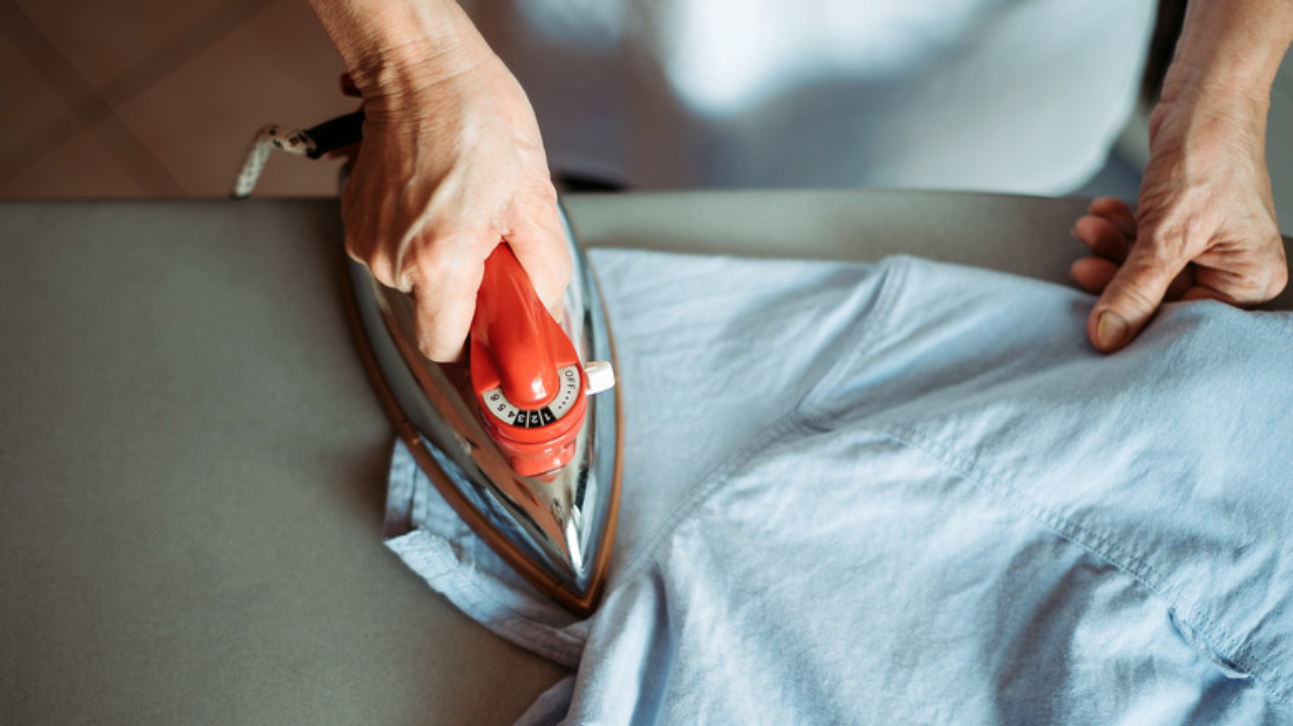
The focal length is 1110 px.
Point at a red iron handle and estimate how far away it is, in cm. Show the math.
Pixel: (516, 332)
Edge pixels: (494, 249), (537, 406)
Apparent span = √((537 − 494)² + (406 − 249)²) = 163 px
Actual span ≈ 5.8 cm
Depth = focal length × actual span ÷ apparent span = 1110 × 5.8 ÷ 163 = 39.5 cm
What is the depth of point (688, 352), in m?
0.506
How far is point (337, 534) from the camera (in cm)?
46.7
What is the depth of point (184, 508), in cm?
47.1
